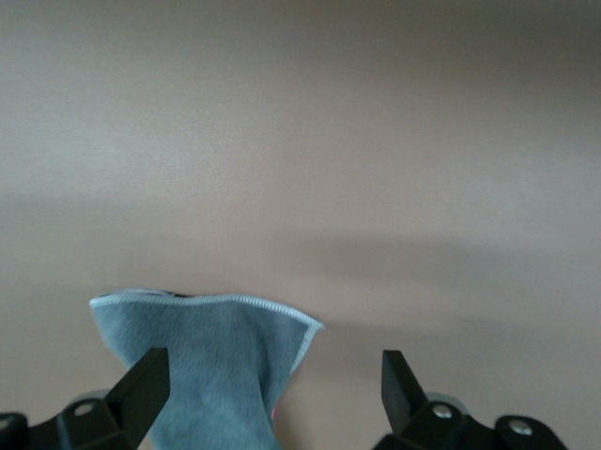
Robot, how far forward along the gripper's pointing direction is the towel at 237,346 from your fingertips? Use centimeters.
Something like 8.6cm.
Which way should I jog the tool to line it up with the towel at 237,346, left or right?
Left!
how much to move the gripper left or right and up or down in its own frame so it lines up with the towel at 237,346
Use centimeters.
The gripper should go 3.4cm to the left and 3.4cm down.
